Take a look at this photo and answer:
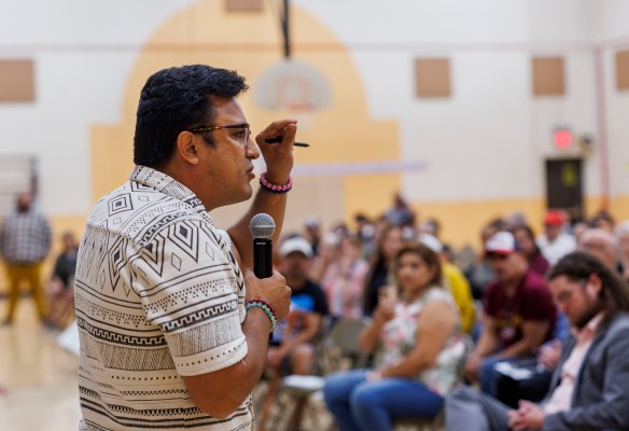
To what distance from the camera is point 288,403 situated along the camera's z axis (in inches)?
410

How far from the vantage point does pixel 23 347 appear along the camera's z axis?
18517mm

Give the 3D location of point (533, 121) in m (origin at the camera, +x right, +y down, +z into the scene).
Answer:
(3.64, -1.56, 26.86)

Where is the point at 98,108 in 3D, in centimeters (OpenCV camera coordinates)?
(-337, -167, 2528)

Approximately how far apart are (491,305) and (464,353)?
1.30 meters

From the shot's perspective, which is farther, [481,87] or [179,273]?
[481,87]

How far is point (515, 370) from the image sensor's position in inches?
300

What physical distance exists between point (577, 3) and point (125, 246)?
23.7 meters

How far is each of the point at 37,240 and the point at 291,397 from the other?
41.3 feet

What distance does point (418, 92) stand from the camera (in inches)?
1065

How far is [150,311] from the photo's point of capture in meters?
2.52

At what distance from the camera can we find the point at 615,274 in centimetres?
621

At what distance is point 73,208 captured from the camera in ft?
84.5

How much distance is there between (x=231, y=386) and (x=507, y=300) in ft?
21.8

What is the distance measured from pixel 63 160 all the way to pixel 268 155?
22.6 meters

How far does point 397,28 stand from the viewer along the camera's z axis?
26.7 m

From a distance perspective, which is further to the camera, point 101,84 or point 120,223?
point 101,84

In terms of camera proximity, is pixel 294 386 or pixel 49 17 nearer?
pixel 294 386

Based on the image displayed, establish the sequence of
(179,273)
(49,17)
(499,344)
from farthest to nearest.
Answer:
(49,17), (499,344), (179,273)

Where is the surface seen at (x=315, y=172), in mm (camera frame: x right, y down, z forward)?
(9, -692, 26352)

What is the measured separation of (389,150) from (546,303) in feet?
60.3

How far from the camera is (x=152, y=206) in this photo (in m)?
2.64

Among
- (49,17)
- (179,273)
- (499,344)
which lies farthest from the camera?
(49,17)
